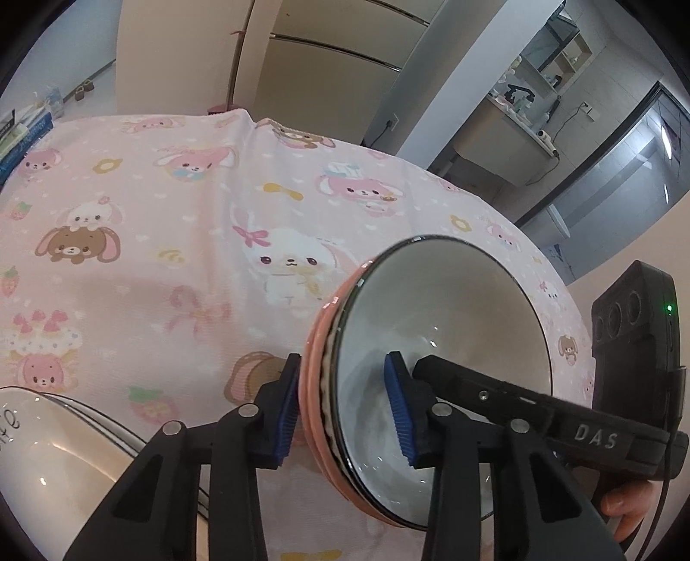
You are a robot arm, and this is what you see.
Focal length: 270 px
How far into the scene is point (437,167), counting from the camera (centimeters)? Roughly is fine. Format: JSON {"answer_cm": 183}
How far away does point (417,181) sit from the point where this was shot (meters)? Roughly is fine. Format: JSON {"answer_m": 0.30}
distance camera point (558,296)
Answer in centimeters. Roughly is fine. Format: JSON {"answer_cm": 35}
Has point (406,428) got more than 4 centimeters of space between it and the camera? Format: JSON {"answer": true}
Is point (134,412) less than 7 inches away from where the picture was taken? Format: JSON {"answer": true}
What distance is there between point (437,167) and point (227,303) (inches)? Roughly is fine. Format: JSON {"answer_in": 83}
